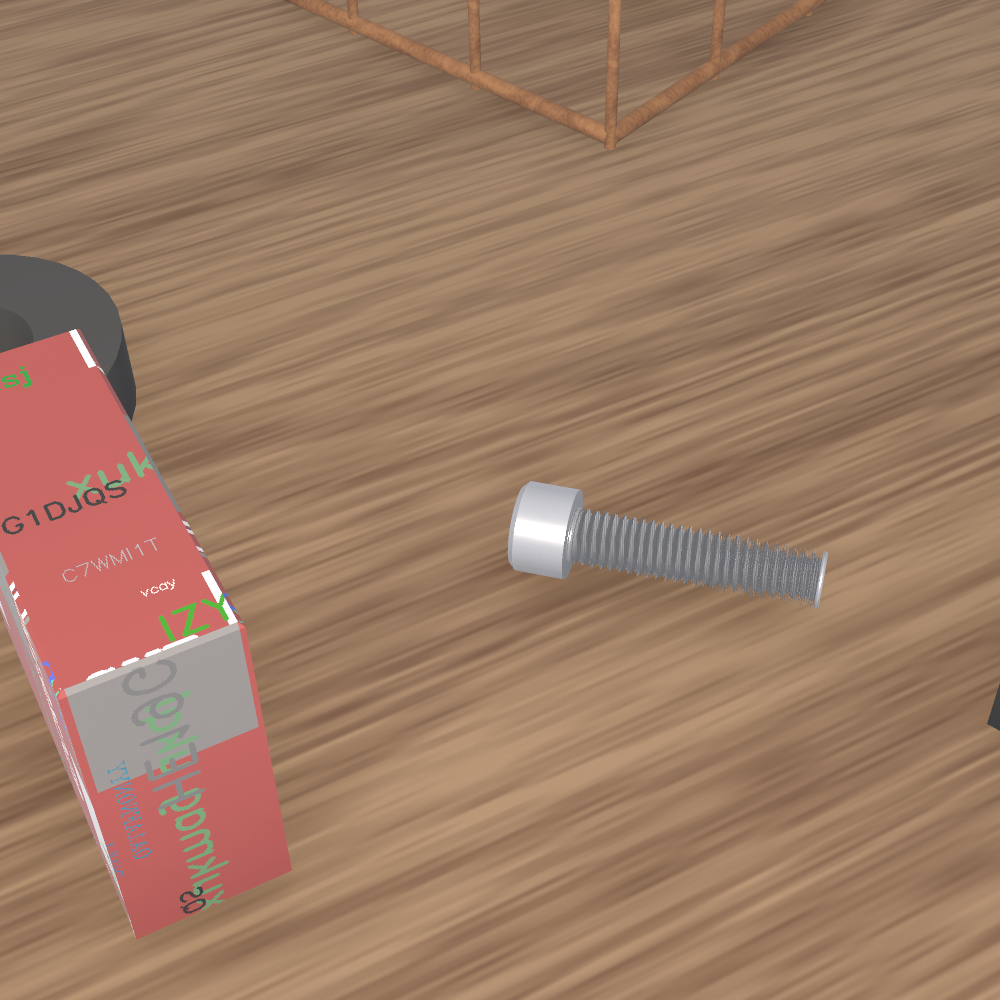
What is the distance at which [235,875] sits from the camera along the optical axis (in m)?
0.281

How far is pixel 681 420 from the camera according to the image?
1.221ft

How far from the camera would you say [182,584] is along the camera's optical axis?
0.248 meters

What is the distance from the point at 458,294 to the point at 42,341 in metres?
0.138

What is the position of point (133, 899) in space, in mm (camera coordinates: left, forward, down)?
(61, 272, 66)

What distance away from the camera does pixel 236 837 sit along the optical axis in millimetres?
274

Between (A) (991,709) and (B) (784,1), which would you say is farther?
(B) (784,1)

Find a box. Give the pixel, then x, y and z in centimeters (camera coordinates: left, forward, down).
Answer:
(130, 645), at (5.4, 23.9, 2.1)

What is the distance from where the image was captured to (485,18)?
50.6 centimetres

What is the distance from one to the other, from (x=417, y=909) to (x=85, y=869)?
0.060 meters

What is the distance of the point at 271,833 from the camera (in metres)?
0.279

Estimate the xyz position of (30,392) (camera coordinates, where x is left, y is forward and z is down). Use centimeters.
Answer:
(8.0, 28.0, -1.8)

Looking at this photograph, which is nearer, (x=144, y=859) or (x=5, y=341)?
(x=144, y=859)

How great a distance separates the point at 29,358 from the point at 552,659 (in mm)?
114

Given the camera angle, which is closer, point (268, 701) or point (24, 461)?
point (24, 461)

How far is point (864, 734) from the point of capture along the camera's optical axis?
309 mm

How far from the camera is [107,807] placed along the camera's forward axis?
9.98 inches

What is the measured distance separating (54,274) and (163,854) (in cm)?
16.8
